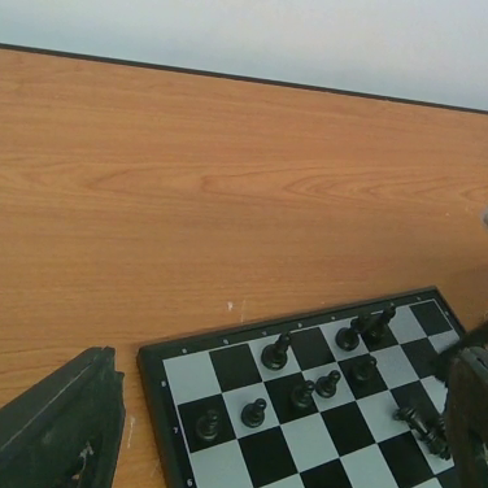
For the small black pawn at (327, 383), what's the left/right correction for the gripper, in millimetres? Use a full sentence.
To line the gripper up with the small black pawn at (327, 383), it needs to move 31 mm to the right.
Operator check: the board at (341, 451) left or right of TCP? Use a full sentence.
For alignment with the board at (341, 451), the direction of travel is right.
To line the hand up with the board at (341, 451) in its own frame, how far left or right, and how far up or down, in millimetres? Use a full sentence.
The alignment correction needed for the board at (341, 451) in the gripper frame is 39 mm to the right and 226 mm down.
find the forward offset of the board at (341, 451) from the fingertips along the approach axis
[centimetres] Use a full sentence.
The gripper's remaining advance to be level with the board at (341, 451) is 16.5 cm.
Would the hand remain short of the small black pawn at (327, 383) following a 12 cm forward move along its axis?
Yes
